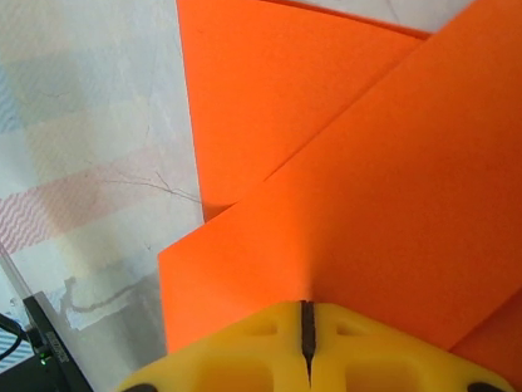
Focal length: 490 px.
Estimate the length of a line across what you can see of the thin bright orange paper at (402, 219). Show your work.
Real span ≈ 3.4 cm
Edges: (327, 126), (484, 319)
Apparent span = √((484 - 327)² + (319 - 126)²) = 249 px
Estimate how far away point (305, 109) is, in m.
0.08
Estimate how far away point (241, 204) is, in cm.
9.8
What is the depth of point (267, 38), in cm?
7.7
